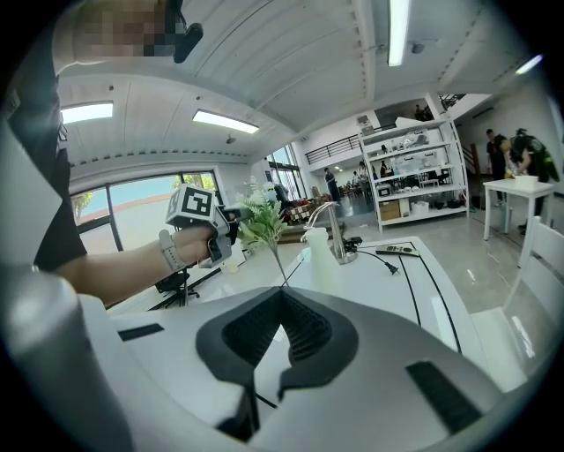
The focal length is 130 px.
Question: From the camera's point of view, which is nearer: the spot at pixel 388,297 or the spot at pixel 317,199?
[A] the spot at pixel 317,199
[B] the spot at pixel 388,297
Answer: B

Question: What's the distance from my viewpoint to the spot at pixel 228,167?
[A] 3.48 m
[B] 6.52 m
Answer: A

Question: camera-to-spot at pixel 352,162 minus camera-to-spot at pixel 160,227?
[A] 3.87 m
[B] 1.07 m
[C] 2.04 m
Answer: A

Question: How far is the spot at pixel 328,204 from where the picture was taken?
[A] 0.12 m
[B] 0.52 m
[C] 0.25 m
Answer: B

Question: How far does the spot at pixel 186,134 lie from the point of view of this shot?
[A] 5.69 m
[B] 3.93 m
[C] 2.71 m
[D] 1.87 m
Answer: D

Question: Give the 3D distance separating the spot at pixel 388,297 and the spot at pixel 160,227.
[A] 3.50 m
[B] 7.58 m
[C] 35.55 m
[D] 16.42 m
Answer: A

